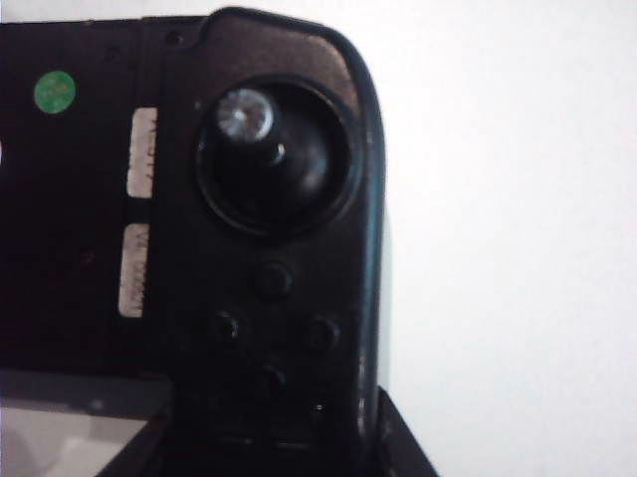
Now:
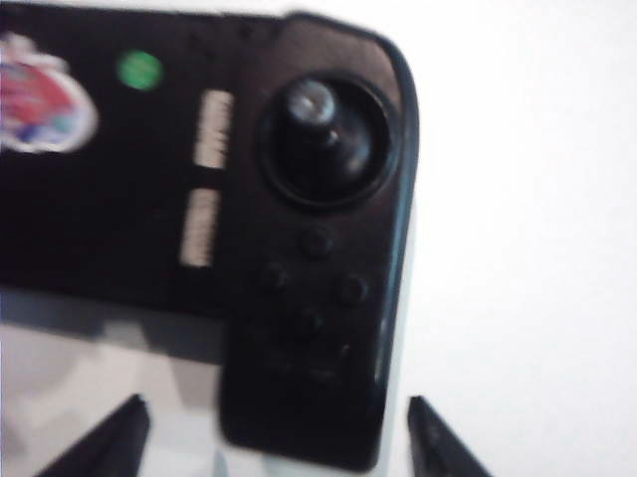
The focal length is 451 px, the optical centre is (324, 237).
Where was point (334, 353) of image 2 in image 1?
[305, 414]
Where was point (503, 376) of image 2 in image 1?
[507, 408]
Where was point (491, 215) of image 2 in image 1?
[476, 226]
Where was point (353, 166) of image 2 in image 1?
[310, 183]
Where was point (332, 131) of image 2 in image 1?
[280, 145]
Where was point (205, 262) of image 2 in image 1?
[141, 313]
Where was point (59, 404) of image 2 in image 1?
out of view
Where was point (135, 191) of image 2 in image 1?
[56, 234]
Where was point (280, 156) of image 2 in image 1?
[219, 179]
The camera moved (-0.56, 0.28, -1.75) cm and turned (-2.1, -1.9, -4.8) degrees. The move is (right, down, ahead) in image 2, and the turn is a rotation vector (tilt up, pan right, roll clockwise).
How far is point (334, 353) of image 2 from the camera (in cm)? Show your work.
Match in image 1: (305, 414)
Lens distortion: small
Without the rotation = (305, 414) rotated by (2.1, 1.9, 4.8) degrees = (306, 393)
Shift in y = 393 - 353 = 40 px
Pixels from centre = 393 - 237 = 156 px
Depth = (focal length * move down - pixels from centre * move ahead) / shift = (451 * 0.28 - 156 * (-1.75)) / 40 = (126.28 - (-273)) / 40 = 399.28 / 40 = 10.0 cm
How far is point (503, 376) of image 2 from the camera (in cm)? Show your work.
Match in image 1: (507, 408)
Lens distortion: small
Without the rotation = (507, 408) rotated by (2.1, 1.9, 4.8) degrees = (508, 407)
Shift in y = 407 - 376 = 31 px
Pixels from centre = 407 - 237 = 170 px
Depth = (focal length * move down - pixels from centre * move ahead) / shift = (451 * 0.28 - 170 * (-1.75)) / 31 = (126.28 - (-297.5)) / 31 = 423.78 / 31 = 13.7 cm
